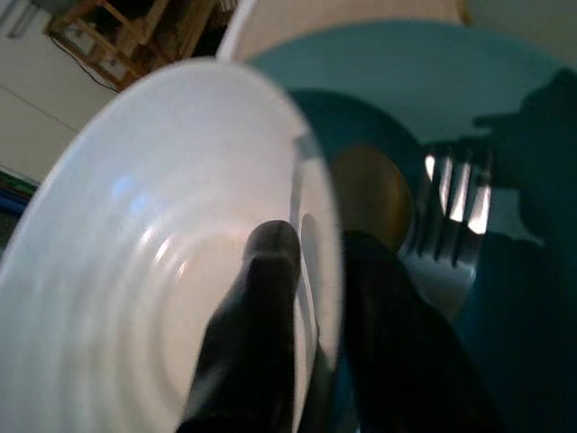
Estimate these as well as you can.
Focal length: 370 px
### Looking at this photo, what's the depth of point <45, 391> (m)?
Somewhere near 0.15 m.

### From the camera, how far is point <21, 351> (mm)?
Looks like 155 mm.

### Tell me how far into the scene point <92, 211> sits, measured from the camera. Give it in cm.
Close to 17 cm.

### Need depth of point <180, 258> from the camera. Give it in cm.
About 17 cm from the camera.

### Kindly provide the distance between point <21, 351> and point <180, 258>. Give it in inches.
About 3 in, straight-line.

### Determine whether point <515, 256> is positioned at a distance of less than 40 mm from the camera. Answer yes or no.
no

